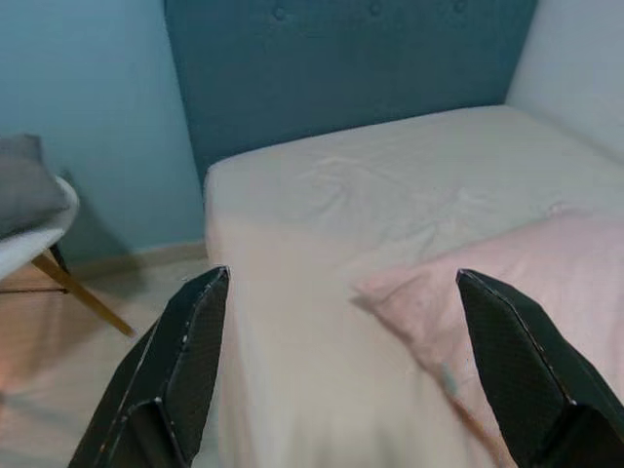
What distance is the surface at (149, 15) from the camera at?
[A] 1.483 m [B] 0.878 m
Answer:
[B]
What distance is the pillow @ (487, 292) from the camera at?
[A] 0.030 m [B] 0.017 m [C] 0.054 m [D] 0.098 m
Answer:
[D]
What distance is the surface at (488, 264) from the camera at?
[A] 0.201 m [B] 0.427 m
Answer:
[B]
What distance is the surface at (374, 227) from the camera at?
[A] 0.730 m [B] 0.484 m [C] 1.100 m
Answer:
[A]
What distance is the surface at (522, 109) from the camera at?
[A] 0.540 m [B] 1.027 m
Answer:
[B]
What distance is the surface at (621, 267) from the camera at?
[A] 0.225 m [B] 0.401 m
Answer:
[B]
